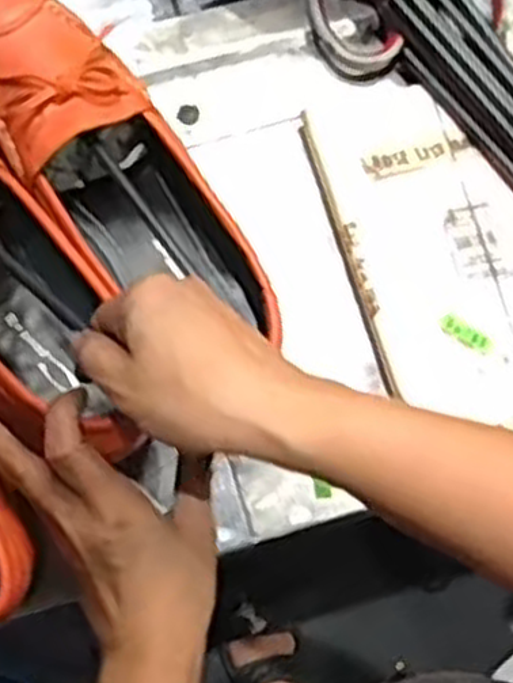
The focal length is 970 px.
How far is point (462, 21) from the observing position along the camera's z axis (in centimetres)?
57.5

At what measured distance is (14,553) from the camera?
0.425m

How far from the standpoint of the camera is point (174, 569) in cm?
41.9

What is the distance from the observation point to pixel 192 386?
0.364m

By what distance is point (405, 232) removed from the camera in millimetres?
551

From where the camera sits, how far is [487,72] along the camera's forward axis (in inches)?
22.42

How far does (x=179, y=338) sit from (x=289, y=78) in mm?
257

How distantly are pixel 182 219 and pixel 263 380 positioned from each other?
0.622 ft

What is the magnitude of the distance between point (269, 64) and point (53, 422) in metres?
0.273

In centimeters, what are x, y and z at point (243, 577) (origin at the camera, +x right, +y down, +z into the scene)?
(-1.7, 29.4, 119.6)

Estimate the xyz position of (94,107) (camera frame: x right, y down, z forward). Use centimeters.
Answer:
(-8.2, -11.7, 48.9)

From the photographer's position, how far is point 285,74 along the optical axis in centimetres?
57.7

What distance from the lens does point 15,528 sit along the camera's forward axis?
0.437 meters

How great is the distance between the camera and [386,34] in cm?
59.3

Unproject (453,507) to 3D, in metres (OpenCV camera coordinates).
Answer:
(0.067, 0.058, 0.345)
